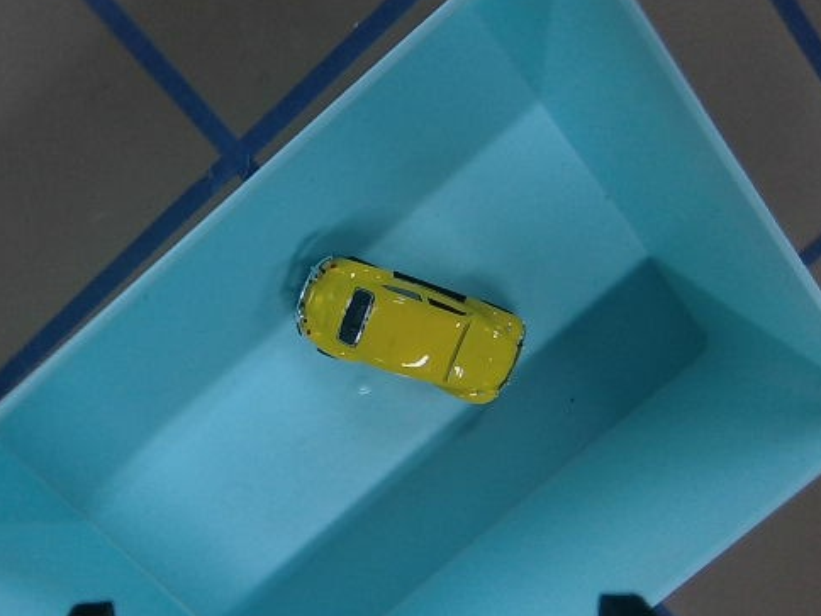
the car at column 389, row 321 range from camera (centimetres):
34.6
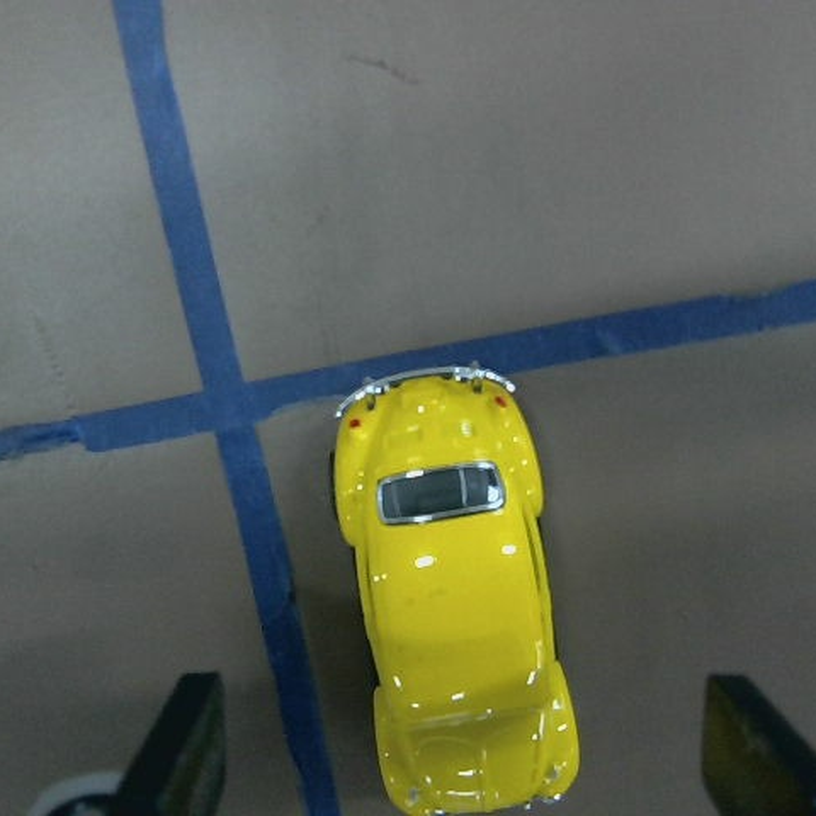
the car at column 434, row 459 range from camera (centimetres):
16.9
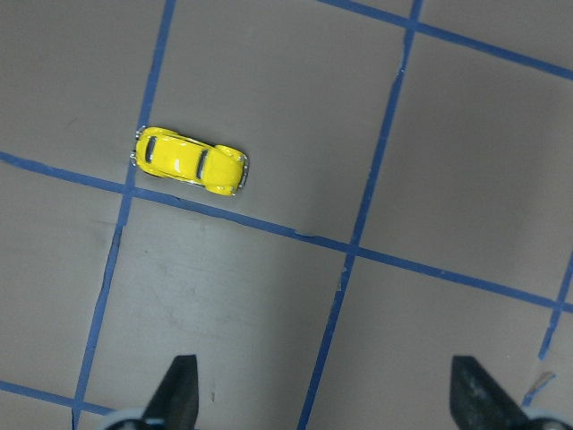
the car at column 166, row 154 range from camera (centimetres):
39.5
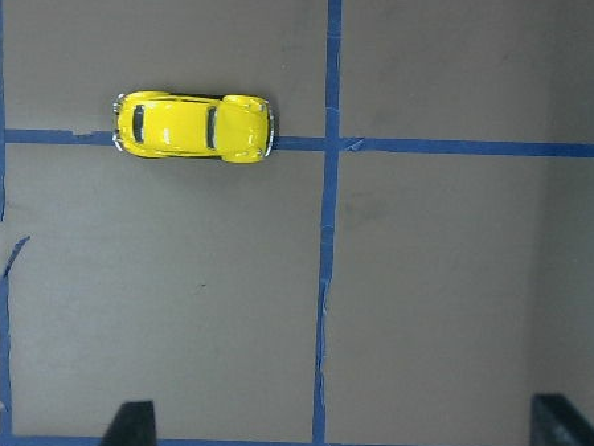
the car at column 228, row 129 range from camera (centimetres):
41.9
